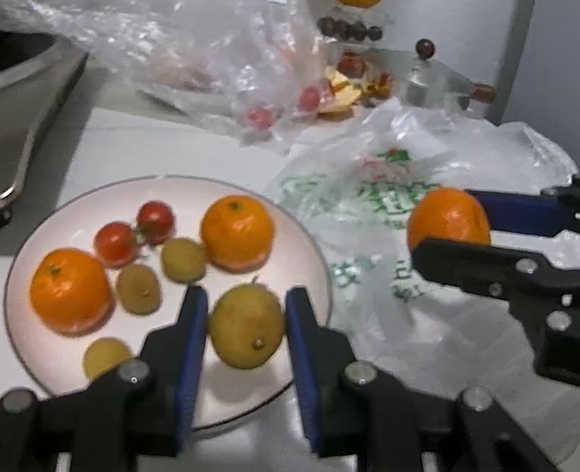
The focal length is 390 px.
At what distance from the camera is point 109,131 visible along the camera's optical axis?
1.180 feet

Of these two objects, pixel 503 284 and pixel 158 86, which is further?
pixel 158 86

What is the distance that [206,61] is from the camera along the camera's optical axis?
0.35 meters

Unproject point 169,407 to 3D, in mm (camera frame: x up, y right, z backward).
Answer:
(-36, -24, -72)

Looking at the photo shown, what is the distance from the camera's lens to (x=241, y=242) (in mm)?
216

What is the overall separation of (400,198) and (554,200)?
0.20m

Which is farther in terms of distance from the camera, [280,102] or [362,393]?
[280,102]

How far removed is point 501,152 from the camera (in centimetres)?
31.3

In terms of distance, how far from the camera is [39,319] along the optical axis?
168mm

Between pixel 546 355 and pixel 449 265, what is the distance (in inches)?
2.22

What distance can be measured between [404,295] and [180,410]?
0.21m

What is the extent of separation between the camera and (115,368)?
3.01 inches

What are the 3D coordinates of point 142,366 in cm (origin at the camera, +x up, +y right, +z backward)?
(-2.9, -3.2, -7.8)

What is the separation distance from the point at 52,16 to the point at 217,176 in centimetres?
24.7

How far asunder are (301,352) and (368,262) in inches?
7.35

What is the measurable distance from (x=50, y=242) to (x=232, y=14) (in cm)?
26.7

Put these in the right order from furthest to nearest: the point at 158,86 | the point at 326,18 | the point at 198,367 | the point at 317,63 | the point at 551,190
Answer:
the point at 326,18
the point at 317,63
the point at 158,86
the point at 551,190
the point at 198,367

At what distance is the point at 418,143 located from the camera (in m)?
0.31

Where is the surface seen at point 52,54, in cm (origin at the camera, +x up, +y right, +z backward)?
(16.8, -22.0, -28.3)

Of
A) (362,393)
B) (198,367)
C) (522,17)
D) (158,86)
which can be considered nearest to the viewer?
(362,393)

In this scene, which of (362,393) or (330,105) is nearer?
(362,393)

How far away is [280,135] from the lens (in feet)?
1.25

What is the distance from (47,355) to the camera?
156 millimetres
